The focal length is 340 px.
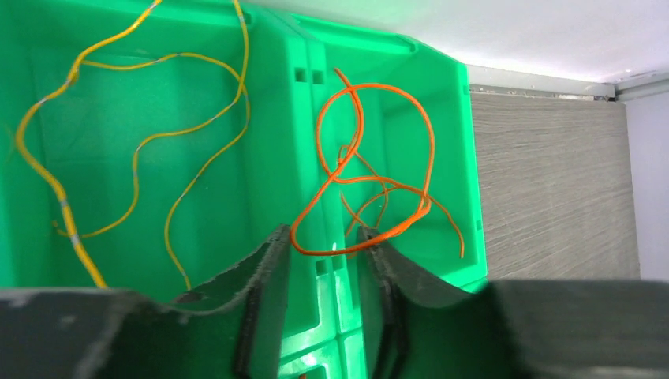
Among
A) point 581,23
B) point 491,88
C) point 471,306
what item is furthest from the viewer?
point 491,88

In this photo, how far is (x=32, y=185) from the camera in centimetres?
13.7

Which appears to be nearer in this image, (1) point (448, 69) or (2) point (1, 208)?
(2) point (1, 208)

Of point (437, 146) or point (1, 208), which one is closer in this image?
point (1, 208)

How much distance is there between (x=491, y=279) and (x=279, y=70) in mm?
317

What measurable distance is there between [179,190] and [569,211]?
490mm

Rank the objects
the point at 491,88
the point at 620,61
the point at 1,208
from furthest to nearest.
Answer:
the point at 620,61 > the point at 491,88 > the point at 1,208

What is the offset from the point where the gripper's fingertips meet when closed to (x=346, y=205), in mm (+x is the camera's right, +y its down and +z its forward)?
(12, -7, 107)

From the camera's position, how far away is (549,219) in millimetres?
429

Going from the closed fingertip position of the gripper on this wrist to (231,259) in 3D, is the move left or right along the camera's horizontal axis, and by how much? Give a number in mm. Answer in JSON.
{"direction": "left", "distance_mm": 61}

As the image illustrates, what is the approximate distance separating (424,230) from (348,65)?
0.133 m

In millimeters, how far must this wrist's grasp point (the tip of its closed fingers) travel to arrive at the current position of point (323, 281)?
26

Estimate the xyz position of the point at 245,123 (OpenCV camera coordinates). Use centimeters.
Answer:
(-5.4, -4.0, 20.7)

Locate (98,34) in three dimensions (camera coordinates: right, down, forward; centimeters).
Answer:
(-11.3, -7.5, 16.2)

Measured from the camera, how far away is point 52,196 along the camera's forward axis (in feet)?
0.540

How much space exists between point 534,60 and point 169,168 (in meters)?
0.399

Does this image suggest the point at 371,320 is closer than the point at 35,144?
Yes

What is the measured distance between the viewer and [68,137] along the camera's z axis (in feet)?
0.556

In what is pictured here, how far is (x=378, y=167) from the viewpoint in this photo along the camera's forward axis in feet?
0.917

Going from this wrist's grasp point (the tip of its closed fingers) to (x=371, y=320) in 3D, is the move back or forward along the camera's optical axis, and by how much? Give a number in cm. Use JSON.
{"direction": "back", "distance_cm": 4.7}

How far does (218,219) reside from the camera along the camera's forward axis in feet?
0.684

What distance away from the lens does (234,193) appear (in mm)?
214

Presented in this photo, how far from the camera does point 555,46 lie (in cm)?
34.6

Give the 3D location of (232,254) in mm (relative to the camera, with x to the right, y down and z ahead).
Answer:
(-64, 40, 212)

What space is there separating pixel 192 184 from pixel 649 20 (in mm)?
416

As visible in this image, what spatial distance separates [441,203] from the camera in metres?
0.240
